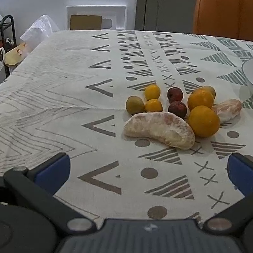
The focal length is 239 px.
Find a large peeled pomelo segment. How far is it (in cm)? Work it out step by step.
Position in the image: (160, 129)
Opposite edges: (128, 119), (194, 135)
Span in pixels = √((194 - 128)² + (135 - 119)²) = 68 px
Actual span ≈ 8.4 cm
Distance from the camera = focal length · actual span / span in pixels = 239 · 8.4 / 68 = 29.5 cm
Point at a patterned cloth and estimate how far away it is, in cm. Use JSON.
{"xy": [56, 89], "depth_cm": 35.4}
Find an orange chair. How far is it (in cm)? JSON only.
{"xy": [240, 14], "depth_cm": 89.9}
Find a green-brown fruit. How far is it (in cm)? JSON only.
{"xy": [135, 104], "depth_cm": 32.0}
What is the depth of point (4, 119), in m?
0.285
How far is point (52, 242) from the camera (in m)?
0.049
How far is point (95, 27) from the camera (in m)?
1.727
